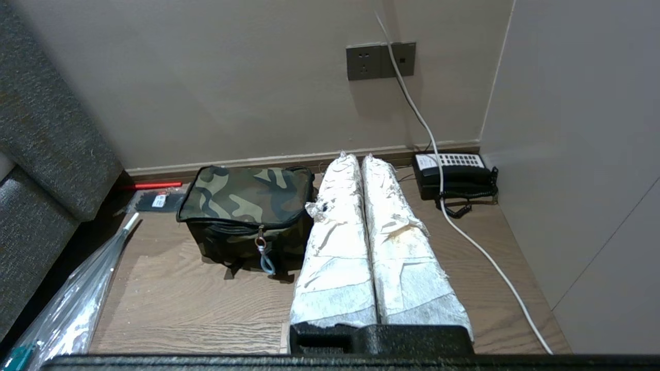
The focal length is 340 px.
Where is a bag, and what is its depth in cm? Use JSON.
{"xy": [246, 218], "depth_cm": 77.8}
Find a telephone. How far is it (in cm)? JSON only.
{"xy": [471, 181], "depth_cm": 94.5}
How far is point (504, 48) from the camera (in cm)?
83.6
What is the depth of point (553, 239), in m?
0.703
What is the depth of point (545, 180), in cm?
71.8
